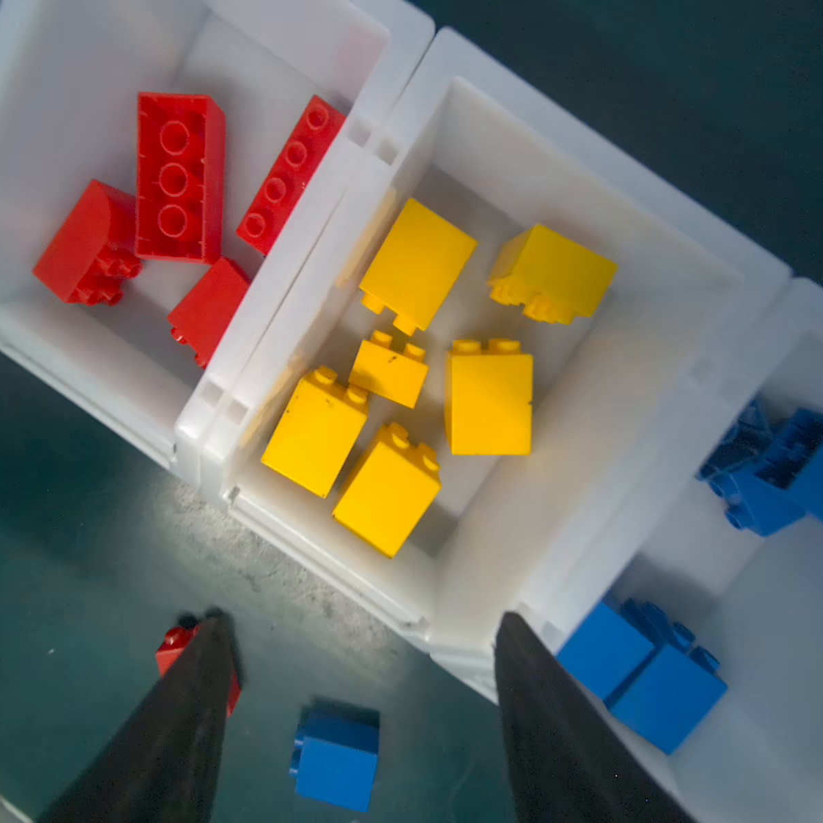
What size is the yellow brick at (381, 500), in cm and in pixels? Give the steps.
True size ≈ 4.6 cm
Opposite edges: (358, 535), (421, 443)
Size in pixels = √((421 - 358)² + (535 - 443)²) = 112 px
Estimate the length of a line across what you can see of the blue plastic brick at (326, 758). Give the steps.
True size ≈ 4.3 cm
Opposite edges: (294, 750), (375, 771)
Size in pixels = √((375 - 294)² + (771 - 750)²) = 84 px
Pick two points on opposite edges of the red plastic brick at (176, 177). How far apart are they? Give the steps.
True size ≈ 3.6 cm
Opposite edges: (137, 177), (222, 179)
Size in pixels = √((222 - 137)² + (179 - 177)²) = 85 px
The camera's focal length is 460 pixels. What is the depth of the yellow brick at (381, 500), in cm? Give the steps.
Distance = focal length · true size / size in pixels = 460 · 4.6 / 112 = 18.9 cm
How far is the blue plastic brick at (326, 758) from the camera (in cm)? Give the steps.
Distance = focal length · true size / size in pixels = 460 · 4.3 / 84 = 23.5 cm
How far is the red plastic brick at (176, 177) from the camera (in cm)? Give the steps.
Distance = focal length · true size / size in pixels = 460 · 3.6 / 85 = 19.5 cm
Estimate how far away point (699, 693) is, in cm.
19.5
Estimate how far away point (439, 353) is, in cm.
22.1
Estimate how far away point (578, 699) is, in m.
0.070
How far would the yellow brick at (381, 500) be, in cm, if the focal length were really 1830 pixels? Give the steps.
Distance = focal length · true size / size in pixels = 1830 · 4.6 / 112 = 75.2 cm
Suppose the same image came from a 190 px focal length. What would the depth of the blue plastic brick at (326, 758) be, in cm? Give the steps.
Distance = focal length · true size / size in pixels = 190 · 4.3 / 84 = 9.7 cm
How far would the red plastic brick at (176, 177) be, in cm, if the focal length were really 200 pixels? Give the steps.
Distance = focal length · true size / size in pixels = 200 · 3.6 / 85 = 8.5 cm
